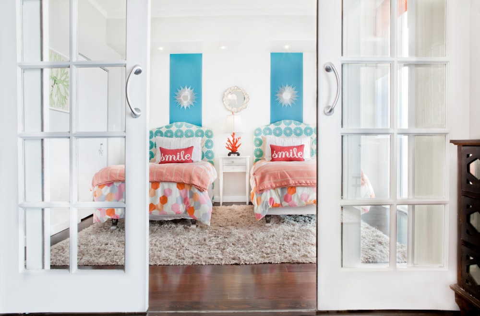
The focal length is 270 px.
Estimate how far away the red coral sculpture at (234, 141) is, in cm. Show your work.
Opposite edges: (233, 132), (233, 152)
True size: about 33.7 cm
Apparent size = 152 - 132 = 20 px
Depth = focal length * true size / apparent size = 270 * 33.7 / 20 = 454.9 cm
